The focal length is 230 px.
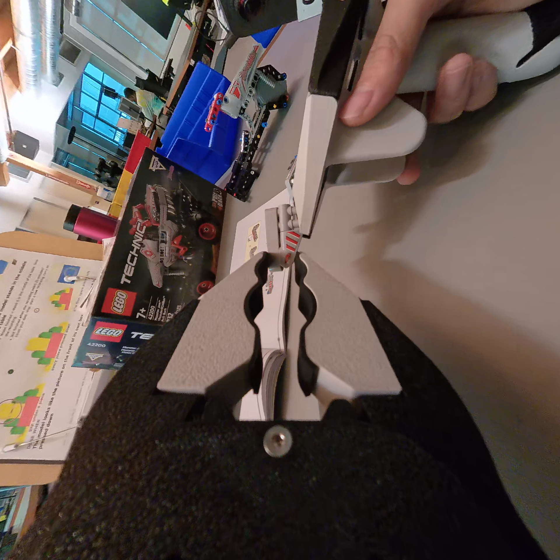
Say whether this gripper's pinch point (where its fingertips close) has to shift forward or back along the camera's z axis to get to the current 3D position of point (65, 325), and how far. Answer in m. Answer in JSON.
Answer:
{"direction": "forward", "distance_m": 0.207}

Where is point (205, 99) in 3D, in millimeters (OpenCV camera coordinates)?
(-168, -408, 530)

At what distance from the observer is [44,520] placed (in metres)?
0.04

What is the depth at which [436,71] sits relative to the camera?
0.12 m

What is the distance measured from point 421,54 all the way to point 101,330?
0.37 m

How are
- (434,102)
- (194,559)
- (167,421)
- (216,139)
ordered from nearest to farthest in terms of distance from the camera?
(194,559)
(167,421)
(434,102)
(216,139)

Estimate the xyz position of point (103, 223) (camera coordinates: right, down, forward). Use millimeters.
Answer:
(-384, -123, 511)

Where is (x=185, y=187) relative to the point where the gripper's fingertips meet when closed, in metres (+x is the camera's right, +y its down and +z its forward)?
(-0.154, -0.136, 0.232)

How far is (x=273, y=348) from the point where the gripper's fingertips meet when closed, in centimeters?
11.1

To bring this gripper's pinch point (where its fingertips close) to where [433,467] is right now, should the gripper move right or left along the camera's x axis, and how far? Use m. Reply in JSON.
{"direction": "right", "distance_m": 0.030}

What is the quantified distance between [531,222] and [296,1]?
196mm

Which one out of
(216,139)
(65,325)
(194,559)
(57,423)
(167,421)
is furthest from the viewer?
(216,139)

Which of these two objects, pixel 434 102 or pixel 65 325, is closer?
pixel 434 102

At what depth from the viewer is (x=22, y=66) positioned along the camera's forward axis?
473.2 cm

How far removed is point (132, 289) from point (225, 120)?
37.5cm

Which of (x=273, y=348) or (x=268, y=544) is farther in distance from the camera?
(x=273, y=348)

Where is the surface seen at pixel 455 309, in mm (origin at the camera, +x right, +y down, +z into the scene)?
(97, 16, 130)

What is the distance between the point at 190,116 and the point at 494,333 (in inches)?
27.40

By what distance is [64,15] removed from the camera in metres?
4.93

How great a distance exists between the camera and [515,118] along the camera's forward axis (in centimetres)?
13.3

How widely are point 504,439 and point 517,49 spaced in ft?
0.60

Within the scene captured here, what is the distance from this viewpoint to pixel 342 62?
10.5 cm

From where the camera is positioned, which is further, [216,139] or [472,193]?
[216,139]

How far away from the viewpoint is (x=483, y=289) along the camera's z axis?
0.406ft

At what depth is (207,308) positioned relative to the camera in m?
0.09

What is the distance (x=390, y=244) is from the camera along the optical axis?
170mm

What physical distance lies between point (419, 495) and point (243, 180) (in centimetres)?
38.0
